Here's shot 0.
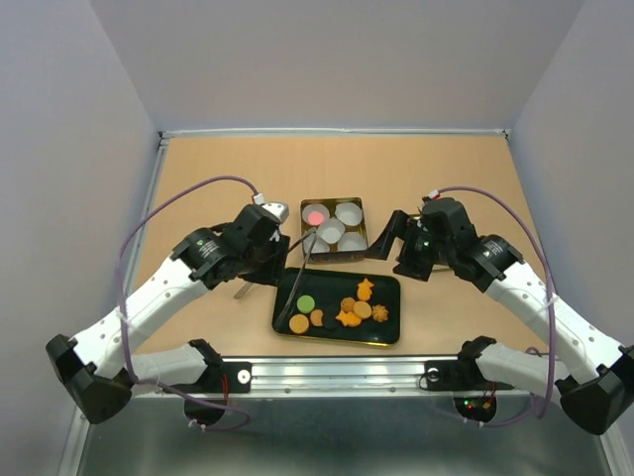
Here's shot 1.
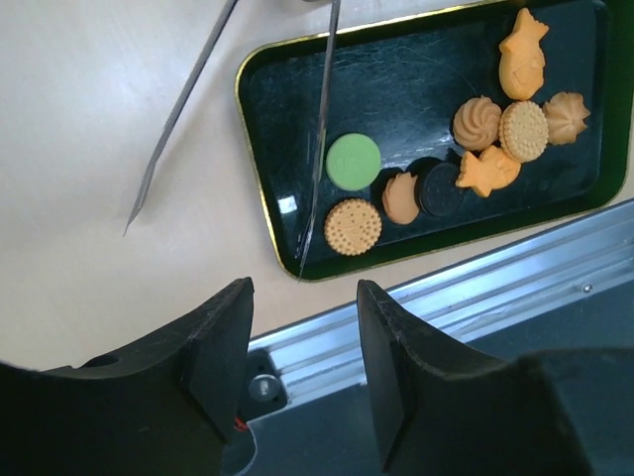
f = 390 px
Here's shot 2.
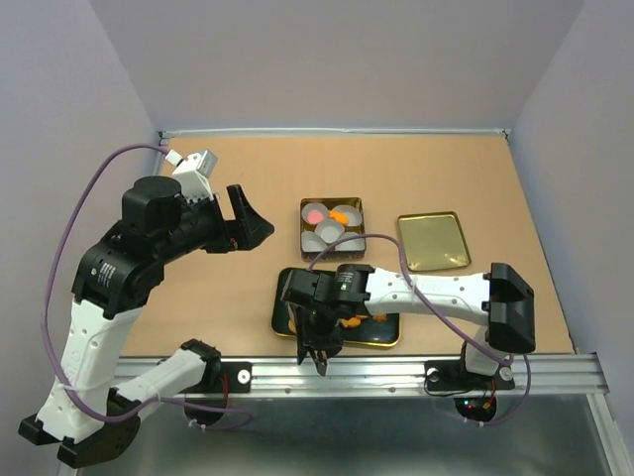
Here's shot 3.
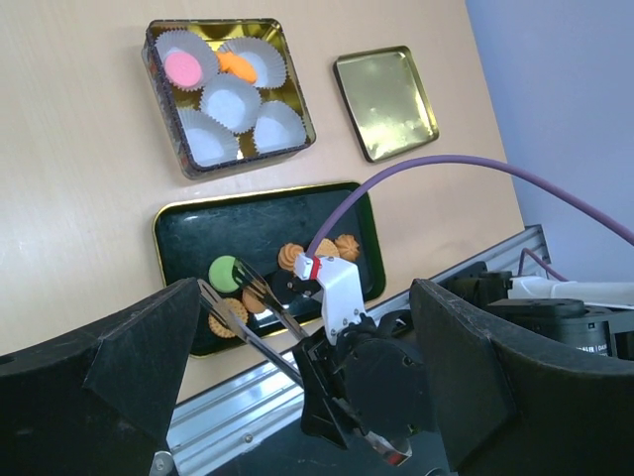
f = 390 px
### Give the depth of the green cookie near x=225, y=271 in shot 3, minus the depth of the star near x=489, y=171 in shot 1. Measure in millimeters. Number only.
165

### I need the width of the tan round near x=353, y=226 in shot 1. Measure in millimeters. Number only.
48

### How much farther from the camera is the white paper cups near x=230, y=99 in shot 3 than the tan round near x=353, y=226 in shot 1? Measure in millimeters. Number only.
165

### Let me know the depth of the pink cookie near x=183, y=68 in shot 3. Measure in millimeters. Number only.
465

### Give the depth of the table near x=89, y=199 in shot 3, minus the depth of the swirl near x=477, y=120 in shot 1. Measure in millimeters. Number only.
113

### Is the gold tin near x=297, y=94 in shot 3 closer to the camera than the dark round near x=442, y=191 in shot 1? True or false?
false

